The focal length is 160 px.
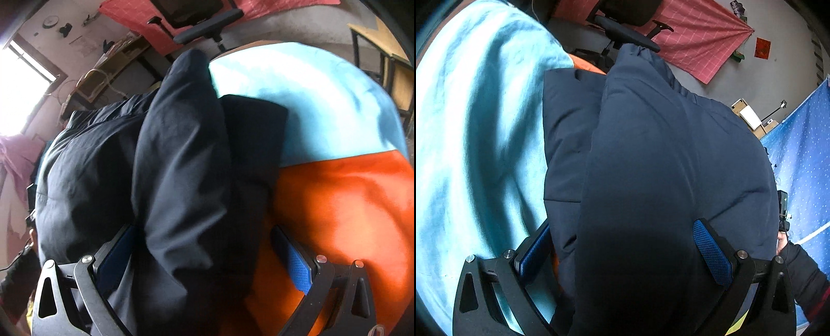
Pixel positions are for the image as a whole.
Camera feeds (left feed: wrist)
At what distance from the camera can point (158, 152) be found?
0.304 ft

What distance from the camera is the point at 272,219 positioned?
108 mm

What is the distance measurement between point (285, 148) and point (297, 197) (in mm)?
42

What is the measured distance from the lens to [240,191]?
94 millimetres

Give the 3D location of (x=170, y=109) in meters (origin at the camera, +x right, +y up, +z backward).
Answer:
(-0.021, 0.042, -0.088)

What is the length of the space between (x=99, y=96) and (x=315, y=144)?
1103mm

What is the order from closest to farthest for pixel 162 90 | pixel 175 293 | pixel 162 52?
pixel 175 293
pixel 162 90
pixel 162 52

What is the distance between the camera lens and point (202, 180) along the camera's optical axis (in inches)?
3.13

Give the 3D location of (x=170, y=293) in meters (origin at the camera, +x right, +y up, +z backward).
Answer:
(-0.020, -0.064, -0.072)

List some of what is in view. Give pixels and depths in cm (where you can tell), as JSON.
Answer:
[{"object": "shelf", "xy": [103, 77], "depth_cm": 73.3}, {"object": "orange cloth", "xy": [344, 207]}, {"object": "light blue cloth", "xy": [310, 103], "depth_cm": 10.0}]

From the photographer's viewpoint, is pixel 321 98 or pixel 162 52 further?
pixel 162 52

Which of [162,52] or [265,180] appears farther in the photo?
[162,52]

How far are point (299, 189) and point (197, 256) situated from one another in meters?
0.084

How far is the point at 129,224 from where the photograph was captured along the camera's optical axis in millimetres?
101

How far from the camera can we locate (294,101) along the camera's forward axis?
11.1 cm

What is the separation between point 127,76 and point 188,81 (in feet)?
5.648

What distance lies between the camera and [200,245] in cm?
7.5

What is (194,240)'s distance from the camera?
75mm
